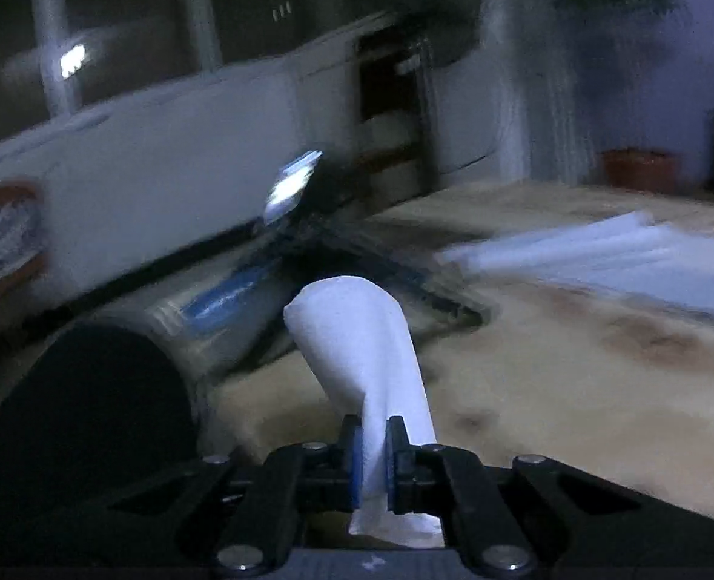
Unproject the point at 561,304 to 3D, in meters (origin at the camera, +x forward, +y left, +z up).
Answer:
(0.360, -0.175, -0.010)

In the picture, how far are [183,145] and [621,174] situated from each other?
212.7cm

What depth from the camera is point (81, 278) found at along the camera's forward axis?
2.09 meters

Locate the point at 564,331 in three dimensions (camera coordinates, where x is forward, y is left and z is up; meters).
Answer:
(0.321, -0.159, -0.030)

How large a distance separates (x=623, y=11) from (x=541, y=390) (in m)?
1.23

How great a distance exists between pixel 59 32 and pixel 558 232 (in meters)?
2.63

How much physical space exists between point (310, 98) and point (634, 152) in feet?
6.16

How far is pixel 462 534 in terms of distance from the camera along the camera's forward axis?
0.06 metres

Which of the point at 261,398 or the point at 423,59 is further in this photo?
the point at 423,59

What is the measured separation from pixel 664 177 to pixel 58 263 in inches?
102.06

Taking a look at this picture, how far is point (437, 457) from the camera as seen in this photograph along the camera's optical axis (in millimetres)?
94

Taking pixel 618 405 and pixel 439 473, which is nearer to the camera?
pixel 439 473

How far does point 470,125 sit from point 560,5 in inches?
20.75

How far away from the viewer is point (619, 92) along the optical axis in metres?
1.32

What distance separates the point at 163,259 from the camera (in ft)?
7.70

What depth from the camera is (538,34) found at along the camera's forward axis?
1155 millimetres

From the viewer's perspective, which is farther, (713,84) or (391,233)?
(713,84)

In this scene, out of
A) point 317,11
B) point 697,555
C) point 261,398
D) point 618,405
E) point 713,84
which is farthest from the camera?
point 317,11

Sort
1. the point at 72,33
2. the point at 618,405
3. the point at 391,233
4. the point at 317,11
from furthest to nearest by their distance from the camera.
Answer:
the point at 317,11, the point at 72,33, the point at 391,233, the point at 618,405

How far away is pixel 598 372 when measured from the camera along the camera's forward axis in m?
0.27

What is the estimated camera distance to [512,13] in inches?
46.98

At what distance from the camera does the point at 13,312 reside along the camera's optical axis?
73.52 inches

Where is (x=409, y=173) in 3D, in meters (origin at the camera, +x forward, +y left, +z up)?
(1.959, -0.230, 0.519)
